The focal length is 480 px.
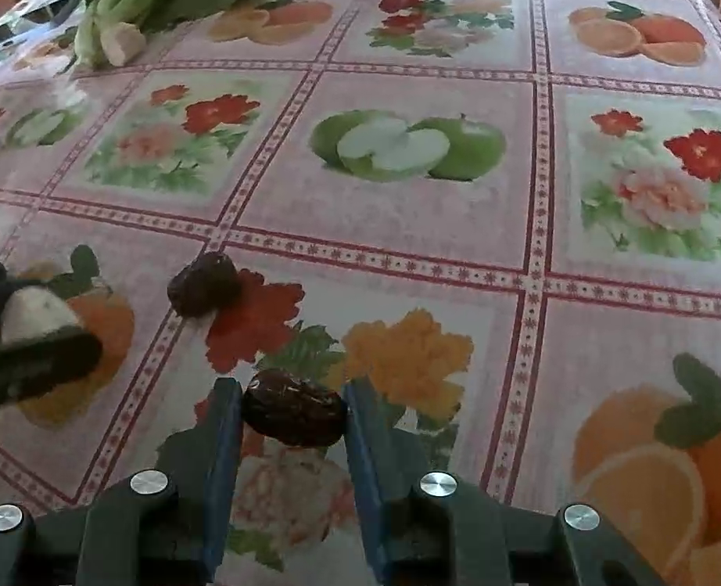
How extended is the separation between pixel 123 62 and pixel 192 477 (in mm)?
304

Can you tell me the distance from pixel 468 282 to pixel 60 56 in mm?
392

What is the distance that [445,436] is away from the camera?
13.3cm

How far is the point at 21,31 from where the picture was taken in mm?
378

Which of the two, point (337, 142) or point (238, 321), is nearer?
point (238, 321)

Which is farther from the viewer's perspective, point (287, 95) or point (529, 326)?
point (287, 95)

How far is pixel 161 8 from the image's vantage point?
31.1cm

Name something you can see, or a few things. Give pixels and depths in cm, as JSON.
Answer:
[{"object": "date", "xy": [292, 412], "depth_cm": 11.5}, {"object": "worktop", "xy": [449, 232], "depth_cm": 17.2}]

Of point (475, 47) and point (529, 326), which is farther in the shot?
point (475, 47)

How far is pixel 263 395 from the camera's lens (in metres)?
0.117

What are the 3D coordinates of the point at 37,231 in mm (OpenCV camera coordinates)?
(-163, -30, 203)

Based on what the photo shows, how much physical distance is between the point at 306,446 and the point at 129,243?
0.127 meters

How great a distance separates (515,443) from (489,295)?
0.050 meters

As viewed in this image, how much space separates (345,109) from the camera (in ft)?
0.721

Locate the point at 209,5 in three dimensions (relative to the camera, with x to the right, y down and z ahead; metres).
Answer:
(-0.108, -0.220, 0.306)

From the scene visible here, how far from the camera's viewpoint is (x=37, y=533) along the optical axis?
61 mm

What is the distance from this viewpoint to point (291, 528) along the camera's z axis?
0.125 m

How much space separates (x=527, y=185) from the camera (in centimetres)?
17.7
